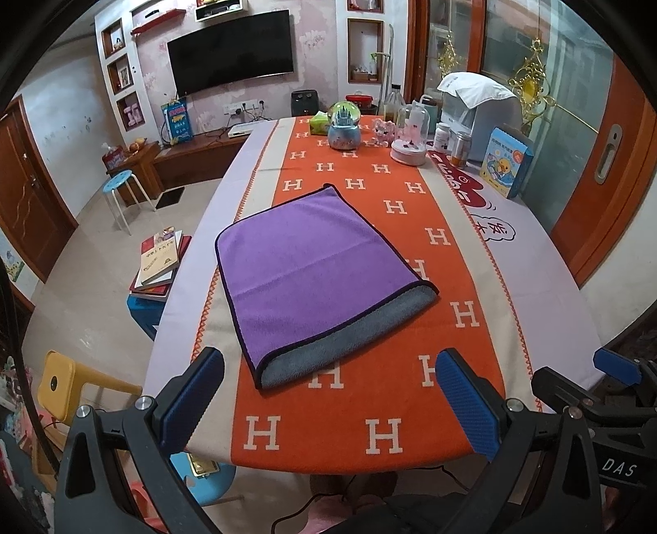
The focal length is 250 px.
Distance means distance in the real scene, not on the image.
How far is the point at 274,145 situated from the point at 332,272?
22.69 inches

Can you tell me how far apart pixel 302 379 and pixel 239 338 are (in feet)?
0.36

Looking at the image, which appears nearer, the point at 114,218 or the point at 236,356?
the point at 236,356

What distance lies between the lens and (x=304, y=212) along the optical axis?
0.51 meters

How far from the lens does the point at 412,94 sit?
4.368ft

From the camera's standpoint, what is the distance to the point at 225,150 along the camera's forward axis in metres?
1.84

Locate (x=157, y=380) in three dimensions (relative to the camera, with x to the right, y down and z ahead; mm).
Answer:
(-260, 158, 302)

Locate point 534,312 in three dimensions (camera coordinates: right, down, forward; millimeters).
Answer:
(387, 63, 349)

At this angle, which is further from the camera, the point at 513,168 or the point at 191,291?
the point at 513,168

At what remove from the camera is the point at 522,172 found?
49.9 centimetres

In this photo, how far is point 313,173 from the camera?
613 millimetres

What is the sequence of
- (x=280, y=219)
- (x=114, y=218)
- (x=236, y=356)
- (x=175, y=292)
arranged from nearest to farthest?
(x=236, y=356)
(x=175, y=292)
(x=280, y=219)
(x=114, y=218)

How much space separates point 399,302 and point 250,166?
0.57 metres

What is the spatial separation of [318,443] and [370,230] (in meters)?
0.37

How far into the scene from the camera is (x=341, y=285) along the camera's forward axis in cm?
39.6

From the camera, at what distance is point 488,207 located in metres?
0.53

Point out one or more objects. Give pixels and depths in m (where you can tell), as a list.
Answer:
- pink dome [409,136]: 0.600 m
- orange runner [411,411]: 0.278 m
- purple towel [304,263]: 0.424 m
- water dispenser [481,111]
- blue box [505,162]: 0.516 m
- snow globe [344,123]: 0.646 m

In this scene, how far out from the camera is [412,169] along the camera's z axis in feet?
2.07
